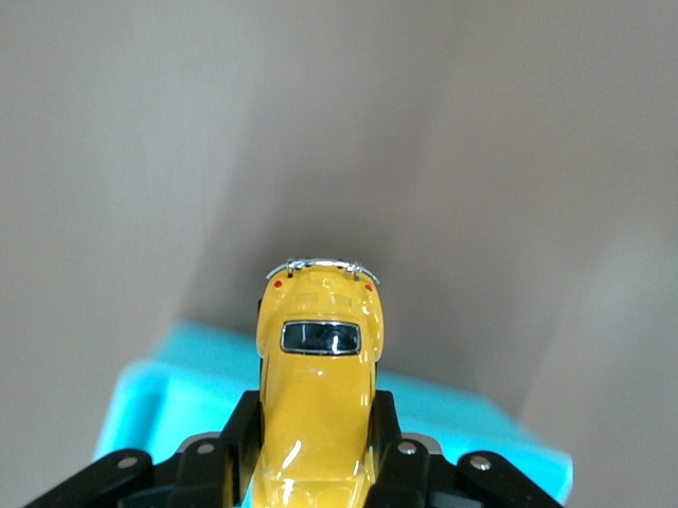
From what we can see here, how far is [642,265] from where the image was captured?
0.398m

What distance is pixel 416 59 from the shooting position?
0.314 metres

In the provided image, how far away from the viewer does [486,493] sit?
0.096 meters

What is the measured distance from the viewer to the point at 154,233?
29.6 centimetres

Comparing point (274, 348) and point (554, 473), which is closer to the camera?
point (274, 348)

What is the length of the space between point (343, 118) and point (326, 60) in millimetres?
42

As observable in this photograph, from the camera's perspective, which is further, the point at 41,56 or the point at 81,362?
the point at 81,362

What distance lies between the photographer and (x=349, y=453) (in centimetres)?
13.8

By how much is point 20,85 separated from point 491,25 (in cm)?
33.7

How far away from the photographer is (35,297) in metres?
0.287

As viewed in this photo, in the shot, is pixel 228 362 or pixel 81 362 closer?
pixel 228 362

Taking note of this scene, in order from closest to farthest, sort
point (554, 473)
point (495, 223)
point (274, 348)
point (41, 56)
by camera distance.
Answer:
point (274, 348), point (41, 56), point (554, 473), point (495, 223)

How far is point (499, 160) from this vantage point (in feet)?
1.130

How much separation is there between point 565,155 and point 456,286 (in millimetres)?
150

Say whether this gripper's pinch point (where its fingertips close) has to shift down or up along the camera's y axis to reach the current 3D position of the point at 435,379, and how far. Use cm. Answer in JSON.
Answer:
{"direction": "down", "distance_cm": 4.7}

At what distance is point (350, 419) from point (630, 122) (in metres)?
0.385

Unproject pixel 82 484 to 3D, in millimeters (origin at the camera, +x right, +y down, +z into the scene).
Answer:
(-63, 55, 98)

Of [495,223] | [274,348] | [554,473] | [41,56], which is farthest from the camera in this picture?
[495,223]

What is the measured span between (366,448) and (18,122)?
29.5cm

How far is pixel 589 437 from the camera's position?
42.4cm

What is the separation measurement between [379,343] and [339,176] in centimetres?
18.7

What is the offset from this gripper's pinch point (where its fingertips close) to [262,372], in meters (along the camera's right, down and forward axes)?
(-0.020, -0.020, -0.010)

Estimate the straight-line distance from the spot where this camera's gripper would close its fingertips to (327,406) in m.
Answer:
0.028

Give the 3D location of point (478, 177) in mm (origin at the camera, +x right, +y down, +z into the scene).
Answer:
(114, -68, 343)

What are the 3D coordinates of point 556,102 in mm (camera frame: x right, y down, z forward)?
(182, -133, 346)

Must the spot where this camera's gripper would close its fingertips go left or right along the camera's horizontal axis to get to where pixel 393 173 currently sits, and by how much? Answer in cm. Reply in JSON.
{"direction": "right", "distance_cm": 5.1}

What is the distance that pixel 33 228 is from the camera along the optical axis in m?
0.278
